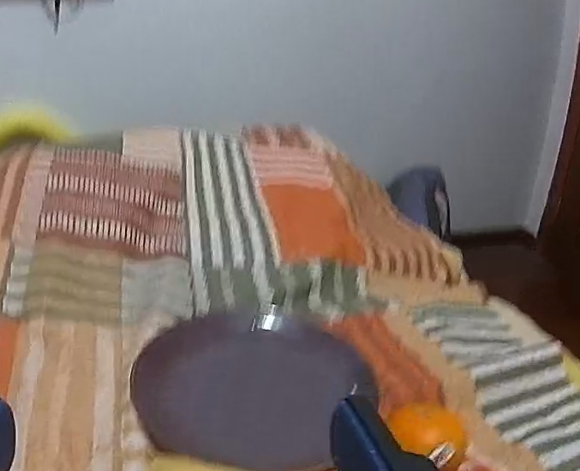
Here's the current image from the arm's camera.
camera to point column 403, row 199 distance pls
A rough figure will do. 65 inches
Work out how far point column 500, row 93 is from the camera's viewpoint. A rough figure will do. 76 inches
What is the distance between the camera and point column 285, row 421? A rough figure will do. 15 inches
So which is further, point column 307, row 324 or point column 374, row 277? Point column 374, row 277
